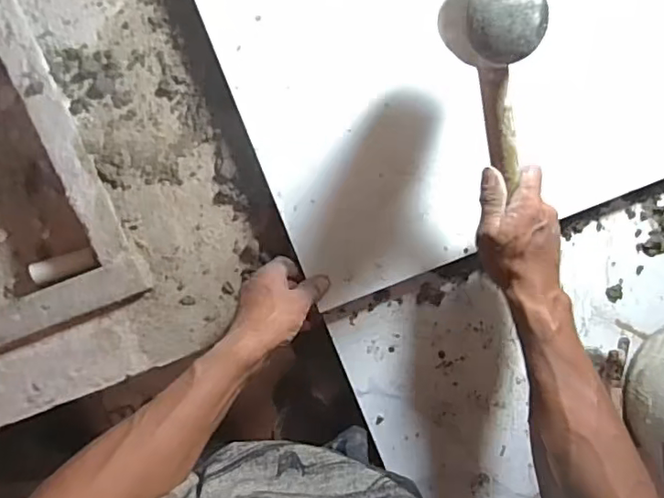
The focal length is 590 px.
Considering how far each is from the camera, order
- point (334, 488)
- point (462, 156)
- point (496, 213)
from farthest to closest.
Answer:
point (462, 156), point (496, 213), point (334, 488)

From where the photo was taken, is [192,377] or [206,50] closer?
[192,377]

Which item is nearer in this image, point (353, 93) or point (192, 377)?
point (192, 377)

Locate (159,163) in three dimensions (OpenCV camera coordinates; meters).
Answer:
(-0.171, -0.085, 0.616)

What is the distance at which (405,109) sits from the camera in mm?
582

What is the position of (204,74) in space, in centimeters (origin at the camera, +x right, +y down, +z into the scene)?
(-12.3, -17.0, 60.3)

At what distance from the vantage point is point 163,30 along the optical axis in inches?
24.08

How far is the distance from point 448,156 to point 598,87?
18.0 centimetres

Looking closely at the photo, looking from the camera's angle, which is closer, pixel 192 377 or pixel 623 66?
pixel 192 377

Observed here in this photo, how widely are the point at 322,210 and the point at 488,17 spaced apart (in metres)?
0.24

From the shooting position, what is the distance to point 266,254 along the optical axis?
23.95 inches

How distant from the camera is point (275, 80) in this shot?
0.59 metres

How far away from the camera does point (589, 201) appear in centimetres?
58.9

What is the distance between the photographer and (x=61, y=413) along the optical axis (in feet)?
4.45

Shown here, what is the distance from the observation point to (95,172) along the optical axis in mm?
607

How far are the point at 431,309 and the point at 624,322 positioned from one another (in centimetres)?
21.4

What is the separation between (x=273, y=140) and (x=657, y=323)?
448 mm

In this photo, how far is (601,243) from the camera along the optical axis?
60.7cm

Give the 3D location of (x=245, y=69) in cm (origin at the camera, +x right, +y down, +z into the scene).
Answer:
(-8.1, -17.3, 58.9)

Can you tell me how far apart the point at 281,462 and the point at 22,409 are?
0.30 m

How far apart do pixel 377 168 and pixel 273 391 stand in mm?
583

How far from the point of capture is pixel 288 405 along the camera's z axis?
3.439ft

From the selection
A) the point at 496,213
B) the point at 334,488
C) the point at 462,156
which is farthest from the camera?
the point at 462,156
